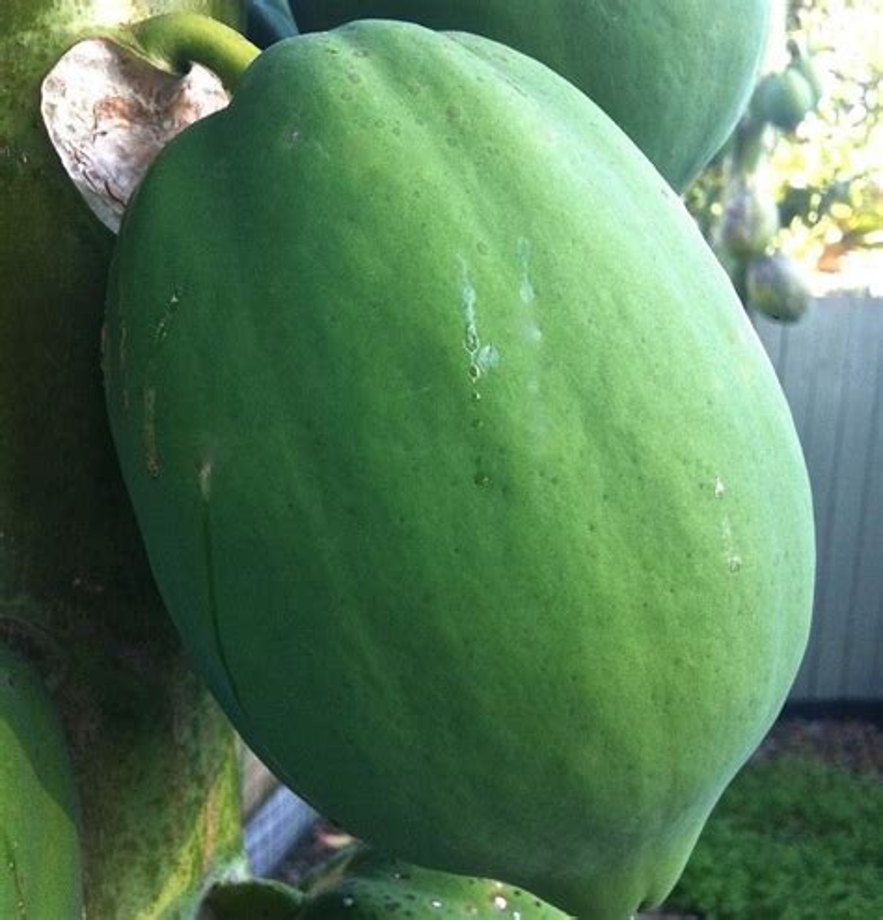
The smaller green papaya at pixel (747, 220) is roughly 0.08 m across.
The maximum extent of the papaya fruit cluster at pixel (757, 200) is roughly 0.36 m.
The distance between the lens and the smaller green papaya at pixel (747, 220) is 3.02 m.
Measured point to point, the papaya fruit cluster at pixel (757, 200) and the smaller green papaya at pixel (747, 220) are 0.09 m apart.
